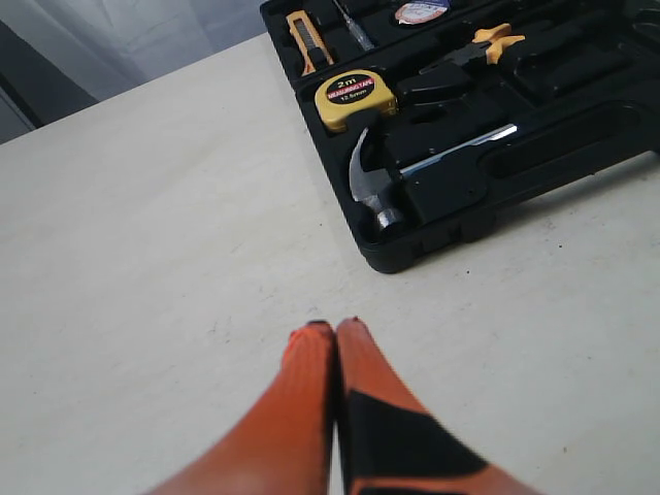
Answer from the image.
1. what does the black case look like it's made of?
It looks like molded black plastic.
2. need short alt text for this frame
Orange and black gripper fingers pointing toward an open black tool case on a pale tabletop.
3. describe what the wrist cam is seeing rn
An open black case with tools sits at the upper right of a pale surface, including a hammer, a yellow measuring tape and an orange cutter. The gripper's orange and black fingers are blurry at the bottom of the frame. The rest of the surface is mostly clear.
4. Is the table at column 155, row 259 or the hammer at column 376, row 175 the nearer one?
The hammer
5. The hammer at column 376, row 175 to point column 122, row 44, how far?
50.7 cm
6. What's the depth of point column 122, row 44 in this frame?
67.8 cm
